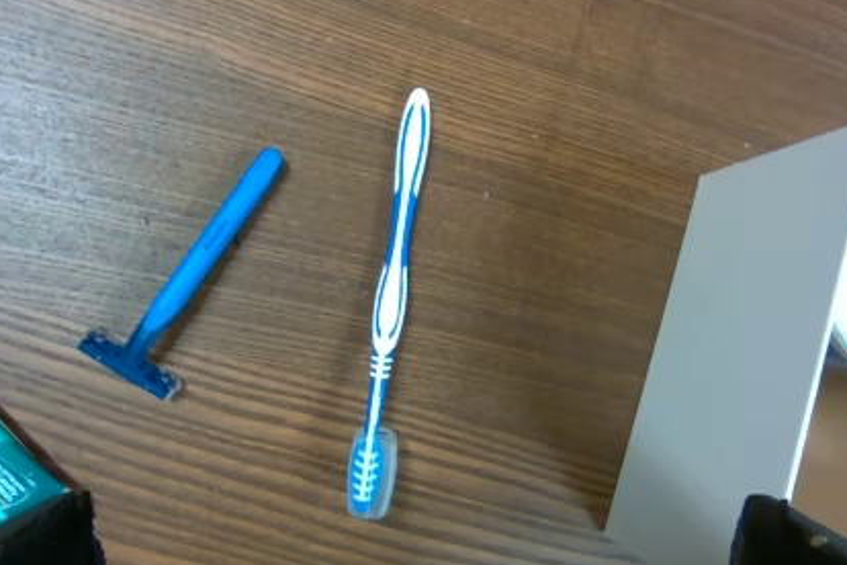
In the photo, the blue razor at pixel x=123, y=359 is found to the left of the gripper.
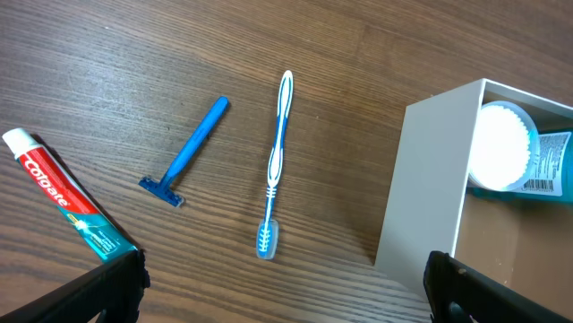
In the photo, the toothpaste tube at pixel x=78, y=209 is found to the left of the gripper.
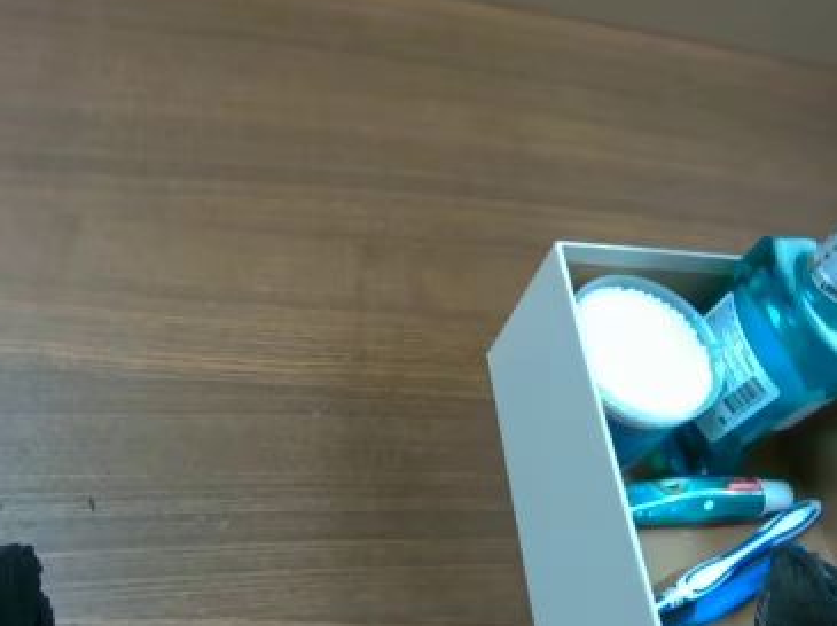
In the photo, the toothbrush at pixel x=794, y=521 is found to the right of the gripper.
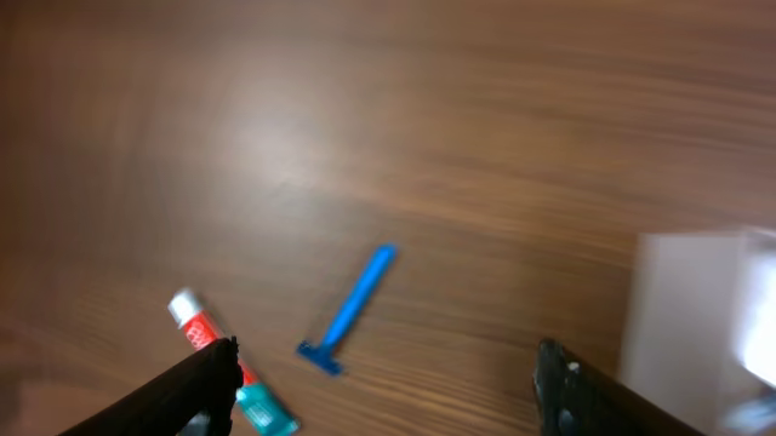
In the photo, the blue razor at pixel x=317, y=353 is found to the left of the gripper.
